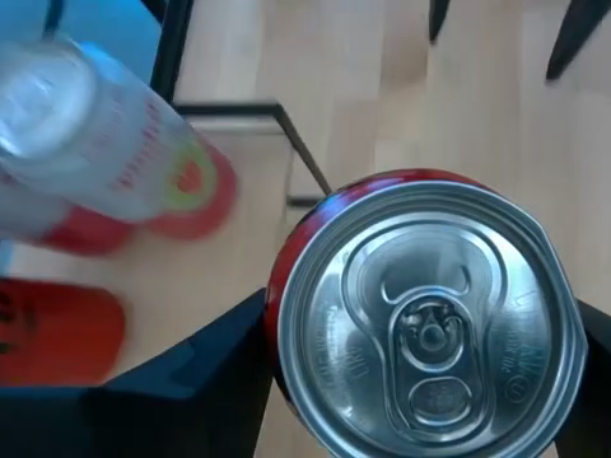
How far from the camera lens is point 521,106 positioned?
1.259 feet

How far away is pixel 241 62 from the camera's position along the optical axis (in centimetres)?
47.9

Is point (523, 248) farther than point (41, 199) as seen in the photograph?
No

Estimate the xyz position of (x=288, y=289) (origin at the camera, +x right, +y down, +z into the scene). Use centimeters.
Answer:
(-0.3, 1.1, 7.7)

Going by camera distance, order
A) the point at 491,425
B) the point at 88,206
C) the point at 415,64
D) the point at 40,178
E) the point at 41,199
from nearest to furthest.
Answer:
1. the point at 491,425
2. the point at 40,178
3. the point at 88,206
4. the point at 41,199
5. the point at 415,64

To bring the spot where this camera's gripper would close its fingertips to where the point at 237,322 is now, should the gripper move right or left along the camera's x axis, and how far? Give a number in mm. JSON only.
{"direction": "left", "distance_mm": 33}

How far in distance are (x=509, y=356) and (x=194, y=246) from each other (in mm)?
224

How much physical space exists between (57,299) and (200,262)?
0.077m

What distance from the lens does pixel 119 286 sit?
27.6 centimetres

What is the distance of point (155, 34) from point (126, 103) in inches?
16.17

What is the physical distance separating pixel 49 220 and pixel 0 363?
0.071 m

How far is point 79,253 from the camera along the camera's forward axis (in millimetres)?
270

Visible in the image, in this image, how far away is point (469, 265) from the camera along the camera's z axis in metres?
0.076

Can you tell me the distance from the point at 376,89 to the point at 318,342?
1.299ft

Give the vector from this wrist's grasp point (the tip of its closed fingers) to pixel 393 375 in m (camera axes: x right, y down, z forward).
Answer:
(-0.003, 0.007, -0.034)

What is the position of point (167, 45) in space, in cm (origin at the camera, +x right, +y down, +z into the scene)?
(-16.1, -21.6, 50.0)

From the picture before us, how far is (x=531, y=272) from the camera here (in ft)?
0.242

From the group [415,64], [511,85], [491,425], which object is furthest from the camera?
[415,64]

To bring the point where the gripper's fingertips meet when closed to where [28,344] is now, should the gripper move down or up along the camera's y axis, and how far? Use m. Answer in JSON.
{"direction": "down", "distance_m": 0.036}

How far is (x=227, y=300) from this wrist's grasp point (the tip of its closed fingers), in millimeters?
163

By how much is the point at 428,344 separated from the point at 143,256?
23.8 centimetres

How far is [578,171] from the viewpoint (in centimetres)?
35.5

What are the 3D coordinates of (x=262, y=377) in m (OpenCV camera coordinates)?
(-0.009, 0.032, 0.089)

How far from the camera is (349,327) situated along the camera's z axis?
0.076 metres

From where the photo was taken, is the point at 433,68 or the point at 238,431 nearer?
the point at 238,431

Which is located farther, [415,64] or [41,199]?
[415,64]

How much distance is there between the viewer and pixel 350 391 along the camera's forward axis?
7.4 centimetres
